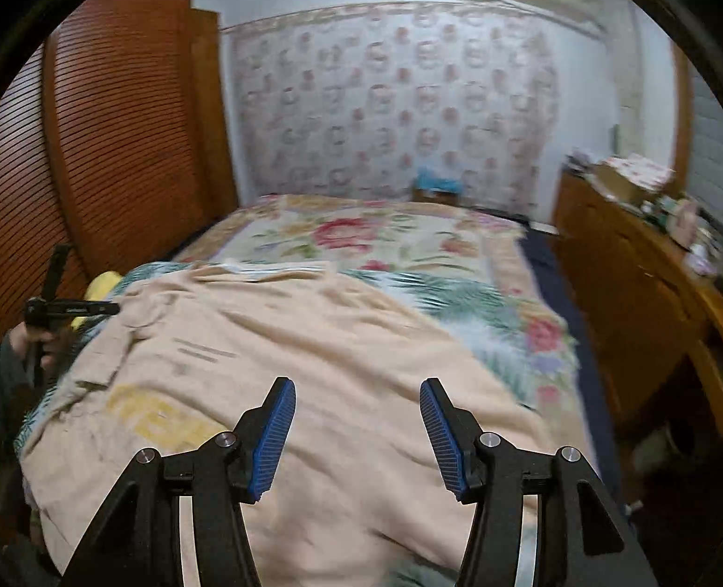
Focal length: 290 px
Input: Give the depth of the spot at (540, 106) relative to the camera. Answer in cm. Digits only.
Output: 127.7
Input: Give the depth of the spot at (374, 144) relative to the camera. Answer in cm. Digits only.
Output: 176.4
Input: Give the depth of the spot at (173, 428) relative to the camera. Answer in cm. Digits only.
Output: 22.3
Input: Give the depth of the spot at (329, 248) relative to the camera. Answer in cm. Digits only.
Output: 103.0
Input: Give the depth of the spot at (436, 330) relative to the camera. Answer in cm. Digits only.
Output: 31.8
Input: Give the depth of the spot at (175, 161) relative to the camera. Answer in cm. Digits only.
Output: 96.8
